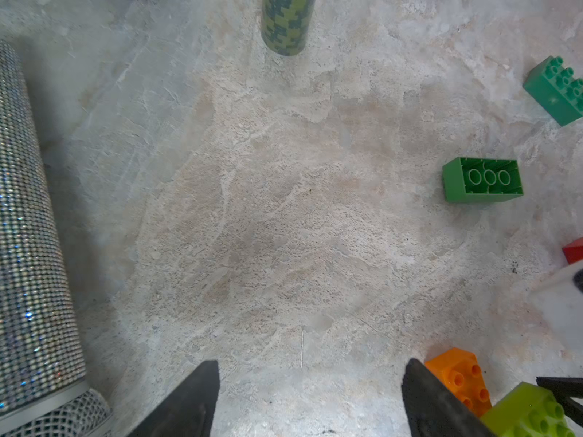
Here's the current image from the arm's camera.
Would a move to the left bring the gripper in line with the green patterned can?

yes

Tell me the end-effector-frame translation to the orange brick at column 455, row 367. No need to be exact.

right by 4 inches, down by 3 inches and forward by 2 inches

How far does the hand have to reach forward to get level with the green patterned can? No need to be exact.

approx. 6 inches

